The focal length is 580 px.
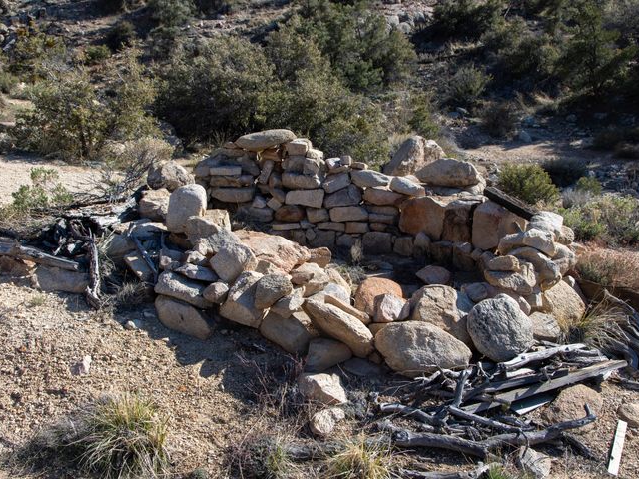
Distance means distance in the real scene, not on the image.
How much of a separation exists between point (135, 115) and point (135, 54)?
70.0 inches

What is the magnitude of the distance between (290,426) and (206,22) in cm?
2352

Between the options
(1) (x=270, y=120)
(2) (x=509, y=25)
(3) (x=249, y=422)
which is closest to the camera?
(3) (x=249, y=422)

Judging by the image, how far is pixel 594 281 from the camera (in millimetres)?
5881

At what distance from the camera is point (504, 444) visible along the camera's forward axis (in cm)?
399

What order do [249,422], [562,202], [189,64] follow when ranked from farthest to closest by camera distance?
[189,64]
[562,202]
[249,422]

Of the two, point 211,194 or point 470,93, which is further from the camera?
point 470,93

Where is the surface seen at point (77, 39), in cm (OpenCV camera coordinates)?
(-1002, -829, 2396)

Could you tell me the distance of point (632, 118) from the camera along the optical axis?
17841mm

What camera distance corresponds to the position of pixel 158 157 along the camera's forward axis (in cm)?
967

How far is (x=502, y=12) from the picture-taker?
1007 inches

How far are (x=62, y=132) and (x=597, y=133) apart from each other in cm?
1486

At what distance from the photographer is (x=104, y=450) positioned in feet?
12.0

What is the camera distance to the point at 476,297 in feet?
17.2

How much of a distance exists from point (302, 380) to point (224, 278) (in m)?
1.28

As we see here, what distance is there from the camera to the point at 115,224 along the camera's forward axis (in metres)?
6.04

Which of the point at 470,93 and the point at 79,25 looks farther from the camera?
the point at 79,25

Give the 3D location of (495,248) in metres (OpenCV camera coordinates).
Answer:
(1.95, 0.11, 6.40)

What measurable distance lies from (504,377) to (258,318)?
202 centimetres

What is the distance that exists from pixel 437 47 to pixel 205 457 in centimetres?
2335

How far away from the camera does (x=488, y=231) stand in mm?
6415

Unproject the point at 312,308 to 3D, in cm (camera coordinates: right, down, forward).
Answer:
(-6, 56, 468)

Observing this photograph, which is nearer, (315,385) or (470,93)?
(315,385)
